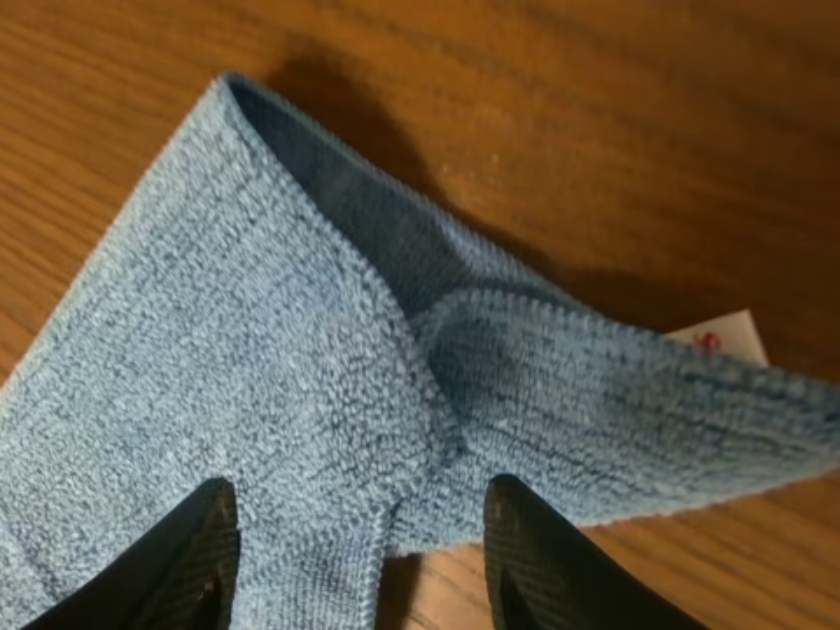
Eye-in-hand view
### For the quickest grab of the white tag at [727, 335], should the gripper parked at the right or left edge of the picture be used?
Right.

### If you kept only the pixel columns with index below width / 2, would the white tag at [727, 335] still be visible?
No.

